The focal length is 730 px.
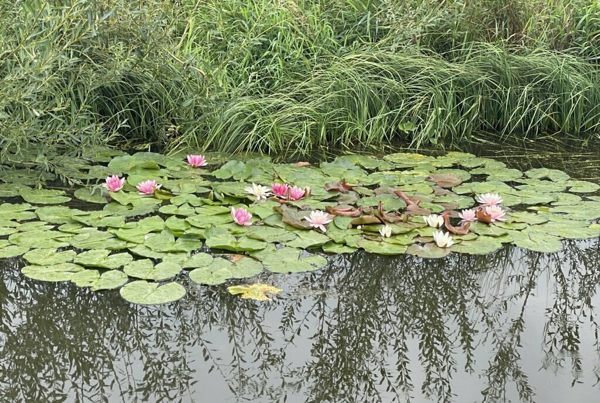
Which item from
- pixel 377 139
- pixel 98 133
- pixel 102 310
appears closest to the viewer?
pixel 102 310

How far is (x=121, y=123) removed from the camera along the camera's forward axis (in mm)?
4285

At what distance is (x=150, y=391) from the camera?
220cm

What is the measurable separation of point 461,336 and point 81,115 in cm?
238

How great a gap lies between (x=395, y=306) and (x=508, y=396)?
622 millimetres

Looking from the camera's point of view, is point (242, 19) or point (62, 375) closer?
point (62, 375)

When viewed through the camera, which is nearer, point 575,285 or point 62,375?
point 62,375

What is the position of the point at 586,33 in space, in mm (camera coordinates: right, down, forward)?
(2155, -1266, 5488)

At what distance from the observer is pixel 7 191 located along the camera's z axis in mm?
3582

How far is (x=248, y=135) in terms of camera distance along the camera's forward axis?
4414mm

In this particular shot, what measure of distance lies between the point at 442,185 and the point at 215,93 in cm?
148

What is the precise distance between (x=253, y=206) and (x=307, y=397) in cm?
139

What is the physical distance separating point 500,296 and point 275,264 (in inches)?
35.1

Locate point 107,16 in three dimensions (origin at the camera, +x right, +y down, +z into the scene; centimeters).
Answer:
(-91, -88, 347)

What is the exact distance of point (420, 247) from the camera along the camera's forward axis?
10.2ft

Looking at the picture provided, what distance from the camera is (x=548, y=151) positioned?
15.2 feet

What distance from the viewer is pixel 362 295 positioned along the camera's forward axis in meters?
2.80

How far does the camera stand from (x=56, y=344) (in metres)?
2.42

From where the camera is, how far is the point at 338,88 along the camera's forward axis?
4777 mm

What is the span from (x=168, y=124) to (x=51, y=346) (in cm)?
227

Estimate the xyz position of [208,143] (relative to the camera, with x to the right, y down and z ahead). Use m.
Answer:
(-0.55, -0.35, 4.39)

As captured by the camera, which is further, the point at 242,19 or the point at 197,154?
the point at 242,19

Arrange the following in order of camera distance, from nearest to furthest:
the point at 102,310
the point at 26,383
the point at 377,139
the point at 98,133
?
the point at 26,383 → the point at 102,310 → the point at 98,133 → the point at 377,139
